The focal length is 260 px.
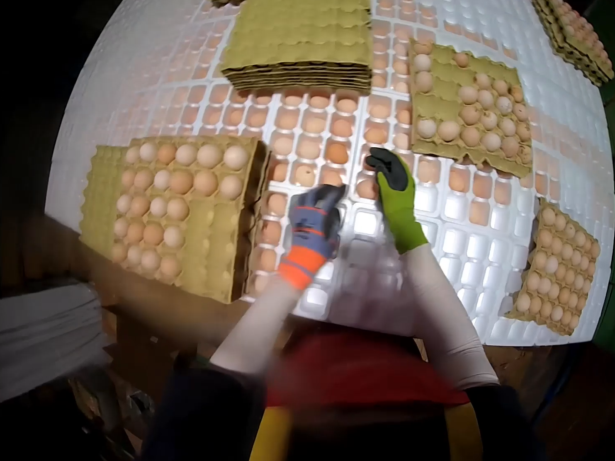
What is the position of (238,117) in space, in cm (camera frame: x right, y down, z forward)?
(-15.8, -26.0, 53.1)

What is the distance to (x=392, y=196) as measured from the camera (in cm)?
38.2

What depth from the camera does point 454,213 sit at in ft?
1.453

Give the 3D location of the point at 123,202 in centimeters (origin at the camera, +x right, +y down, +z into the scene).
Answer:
(-36.4, -5.3, 40.6)

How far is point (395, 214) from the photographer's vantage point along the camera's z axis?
383 millimetres

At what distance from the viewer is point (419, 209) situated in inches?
17.98

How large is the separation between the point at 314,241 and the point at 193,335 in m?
1.134

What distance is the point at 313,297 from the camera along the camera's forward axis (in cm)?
54.0

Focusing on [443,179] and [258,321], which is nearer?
[258,321]

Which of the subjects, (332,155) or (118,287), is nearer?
(332,155)

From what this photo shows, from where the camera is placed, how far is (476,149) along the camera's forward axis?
395 millimetres

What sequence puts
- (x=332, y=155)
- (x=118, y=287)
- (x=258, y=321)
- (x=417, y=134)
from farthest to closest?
(x=118, y=287) → (x=332, y=155) → (x=417, y=134) → (x=258, y=321)

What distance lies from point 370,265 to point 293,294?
183mm

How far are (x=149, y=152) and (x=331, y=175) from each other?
0.364 meters

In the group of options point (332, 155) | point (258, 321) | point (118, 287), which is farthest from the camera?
point (118, 287)

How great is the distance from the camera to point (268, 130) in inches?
19.48

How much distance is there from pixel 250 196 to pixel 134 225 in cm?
23.5

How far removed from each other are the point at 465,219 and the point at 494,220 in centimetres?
7.5

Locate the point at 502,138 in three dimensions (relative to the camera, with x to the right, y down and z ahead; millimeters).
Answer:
(398, -184, 379)

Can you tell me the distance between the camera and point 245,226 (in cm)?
43.5

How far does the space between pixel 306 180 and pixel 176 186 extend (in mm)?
264

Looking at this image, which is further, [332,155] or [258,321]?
[332,155]

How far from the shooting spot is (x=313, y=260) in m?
0.408
